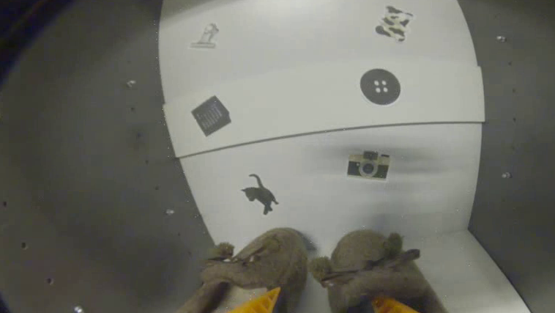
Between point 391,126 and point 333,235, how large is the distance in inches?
6.87

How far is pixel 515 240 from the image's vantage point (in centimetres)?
13.0

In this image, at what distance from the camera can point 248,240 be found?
306 mm

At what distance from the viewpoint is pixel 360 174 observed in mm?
260

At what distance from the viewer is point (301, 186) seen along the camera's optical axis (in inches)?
10.88

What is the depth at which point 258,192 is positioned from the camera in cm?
28.8

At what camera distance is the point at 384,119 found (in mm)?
239

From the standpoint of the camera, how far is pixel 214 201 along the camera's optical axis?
299 mm

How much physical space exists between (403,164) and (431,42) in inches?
7.14

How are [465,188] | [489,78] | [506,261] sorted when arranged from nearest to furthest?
[506,261]
[489,78]
[465,188]

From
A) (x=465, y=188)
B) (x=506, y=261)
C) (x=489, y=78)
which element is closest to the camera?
(x=506, y=261)

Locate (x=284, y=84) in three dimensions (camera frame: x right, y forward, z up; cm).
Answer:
(0.5, 25.2, 9.2)

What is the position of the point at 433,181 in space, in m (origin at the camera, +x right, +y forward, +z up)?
(0.190, 0.242, -0.028)

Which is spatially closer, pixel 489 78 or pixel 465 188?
pixel 489 78

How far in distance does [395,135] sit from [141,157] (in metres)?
0.275

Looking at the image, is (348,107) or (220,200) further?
(220,200)

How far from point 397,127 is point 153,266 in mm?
308

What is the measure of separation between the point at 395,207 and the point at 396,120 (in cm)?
12.4

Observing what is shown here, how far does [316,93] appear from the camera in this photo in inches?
9.76

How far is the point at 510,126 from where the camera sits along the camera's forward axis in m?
0.150

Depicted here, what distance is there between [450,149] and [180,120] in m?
0.334

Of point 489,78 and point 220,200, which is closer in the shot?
point 489,78

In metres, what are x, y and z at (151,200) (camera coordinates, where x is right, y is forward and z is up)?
(-0.134, 0.218, -0.044)
